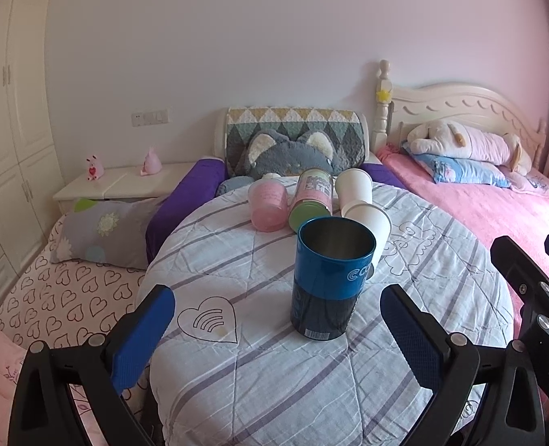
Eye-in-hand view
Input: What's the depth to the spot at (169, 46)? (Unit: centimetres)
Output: about 101.8 centimetres
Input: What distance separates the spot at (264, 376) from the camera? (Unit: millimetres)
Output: about 194 millimetres
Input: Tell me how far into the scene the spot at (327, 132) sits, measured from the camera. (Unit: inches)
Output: about 43.0 inches
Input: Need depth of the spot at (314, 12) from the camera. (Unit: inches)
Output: about 36.3 inches
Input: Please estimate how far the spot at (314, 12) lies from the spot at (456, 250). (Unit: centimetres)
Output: about 127.0 centimetres
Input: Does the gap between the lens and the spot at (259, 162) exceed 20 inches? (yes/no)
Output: yes
